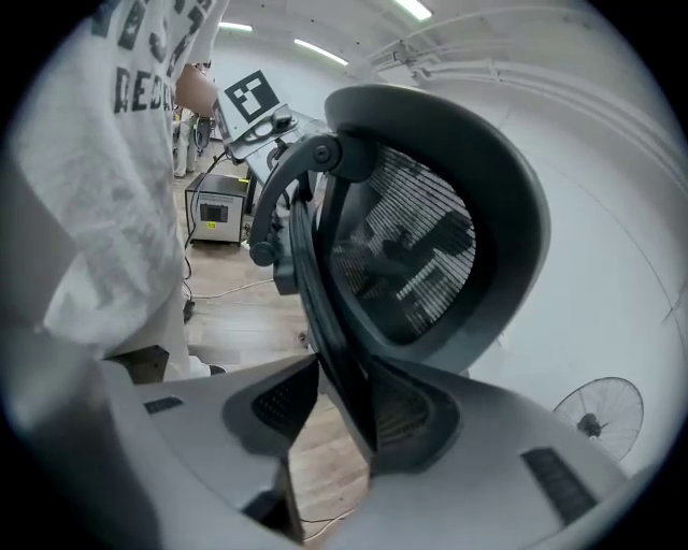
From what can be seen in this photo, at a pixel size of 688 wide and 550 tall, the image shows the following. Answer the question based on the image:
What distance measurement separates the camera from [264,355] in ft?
2.800

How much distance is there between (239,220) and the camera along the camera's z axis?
3.544ft

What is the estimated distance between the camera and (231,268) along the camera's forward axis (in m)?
1.113

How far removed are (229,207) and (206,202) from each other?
172 mm

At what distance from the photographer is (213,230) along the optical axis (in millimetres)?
1043

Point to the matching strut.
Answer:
(338, 353)

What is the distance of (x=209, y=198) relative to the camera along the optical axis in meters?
0.875

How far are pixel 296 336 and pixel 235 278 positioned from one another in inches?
24.61

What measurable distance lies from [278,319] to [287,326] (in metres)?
0.075

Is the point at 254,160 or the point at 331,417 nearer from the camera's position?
the point at 254,160

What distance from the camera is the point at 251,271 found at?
118.2 cm

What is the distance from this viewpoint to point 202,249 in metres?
1.065

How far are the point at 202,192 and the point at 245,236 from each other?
0.595m

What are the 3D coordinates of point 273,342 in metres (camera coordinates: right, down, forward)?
(-0.454, 0.434, 0.929)

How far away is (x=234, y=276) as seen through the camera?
42.69 inches

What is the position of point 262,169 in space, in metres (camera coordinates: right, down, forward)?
(-0.118, -0.150, 0.194)

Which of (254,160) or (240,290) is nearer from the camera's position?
(254,160)

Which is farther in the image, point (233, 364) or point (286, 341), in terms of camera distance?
point (286, 341)
